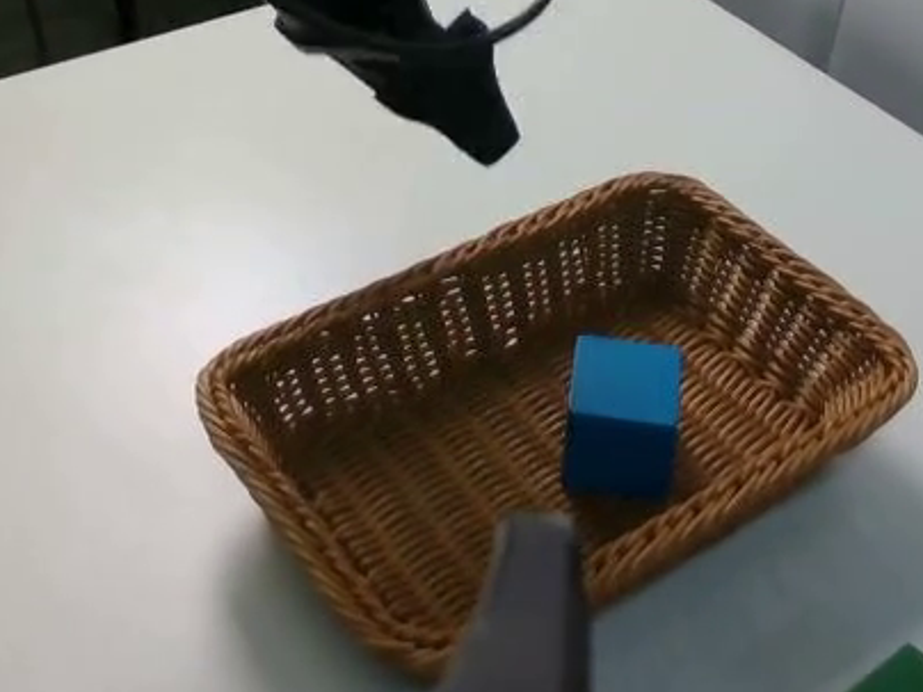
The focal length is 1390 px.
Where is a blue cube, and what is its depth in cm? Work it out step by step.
Position in the image: (622, 382)
Endpoints: (615, 494), (630, 344)
Apparent size = √((630 - 615)² + (494 - 344)²) = 151 px
Physical size ≈ 7.0 cm
Depth = focal length × physical size / apparent size = 1390 × 7.0 / 151 = 64.4 cm
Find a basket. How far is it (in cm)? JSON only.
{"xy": [384, 421], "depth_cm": 68.6}
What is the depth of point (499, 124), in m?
0.616
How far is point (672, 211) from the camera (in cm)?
75.1
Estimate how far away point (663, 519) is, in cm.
57.4
